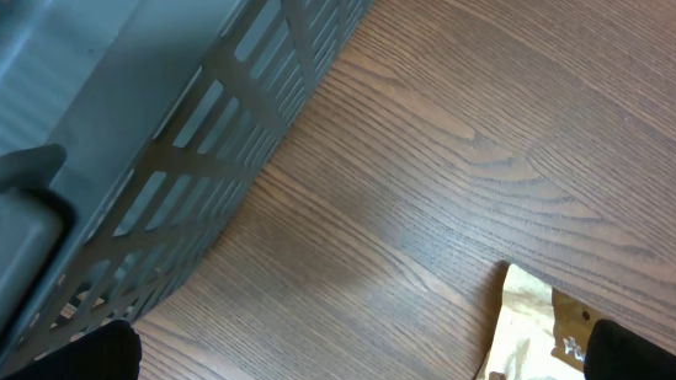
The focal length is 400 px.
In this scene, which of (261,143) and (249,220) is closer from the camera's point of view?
(261,143)

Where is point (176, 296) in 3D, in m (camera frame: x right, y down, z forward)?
(-0.138, 0.092, 0.345)

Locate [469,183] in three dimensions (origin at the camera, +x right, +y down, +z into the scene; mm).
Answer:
(113, -5, 338)

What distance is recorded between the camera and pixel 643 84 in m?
0.334

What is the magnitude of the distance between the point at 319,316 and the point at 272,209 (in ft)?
0.327

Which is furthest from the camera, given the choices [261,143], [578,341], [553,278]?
[553,278]

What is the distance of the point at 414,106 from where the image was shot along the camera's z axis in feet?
1.129

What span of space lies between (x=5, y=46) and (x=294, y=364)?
1.179 ft

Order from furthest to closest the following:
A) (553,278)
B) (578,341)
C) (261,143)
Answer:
(553,278)
(578,341)
(261,143)

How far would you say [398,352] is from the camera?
0.333m

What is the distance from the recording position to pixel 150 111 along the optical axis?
0.108 metres

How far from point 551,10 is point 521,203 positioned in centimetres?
17.1

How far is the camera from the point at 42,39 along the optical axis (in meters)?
0.349

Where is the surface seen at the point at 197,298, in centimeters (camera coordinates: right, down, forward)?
(-12.0, 9.3, 34.5)

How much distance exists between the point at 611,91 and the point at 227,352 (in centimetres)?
40.0

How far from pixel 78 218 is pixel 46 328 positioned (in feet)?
0.146

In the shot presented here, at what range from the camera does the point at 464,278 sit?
13.12 inches

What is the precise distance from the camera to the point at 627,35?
337 mm

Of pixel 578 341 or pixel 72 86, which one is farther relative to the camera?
pixel 72 86

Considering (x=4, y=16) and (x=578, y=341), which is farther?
(x=4, y=16)

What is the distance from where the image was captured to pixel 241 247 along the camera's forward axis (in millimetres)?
345

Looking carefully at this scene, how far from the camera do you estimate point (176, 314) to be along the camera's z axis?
1.134ft

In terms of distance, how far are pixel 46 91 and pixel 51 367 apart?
358 millimetres
